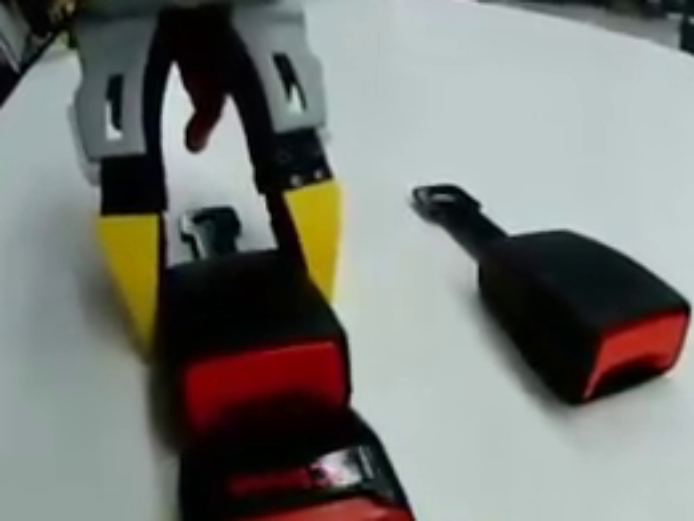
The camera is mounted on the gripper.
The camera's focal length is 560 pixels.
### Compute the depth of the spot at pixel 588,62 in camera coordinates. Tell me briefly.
672 millimeters, roughly.

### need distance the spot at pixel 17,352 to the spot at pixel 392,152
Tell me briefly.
About 244 millimeters, straight-line.

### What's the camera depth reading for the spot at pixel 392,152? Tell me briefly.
About 345 millimeters.

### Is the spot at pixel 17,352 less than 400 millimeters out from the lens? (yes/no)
yes

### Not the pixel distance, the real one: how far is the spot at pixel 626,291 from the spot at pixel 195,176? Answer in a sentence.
I get 241 millimeters.

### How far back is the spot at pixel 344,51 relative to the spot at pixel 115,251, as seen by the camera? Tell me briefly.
Just about 483 millimeters.

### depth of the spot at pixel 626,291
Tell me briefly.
Close to 165 millimeters.

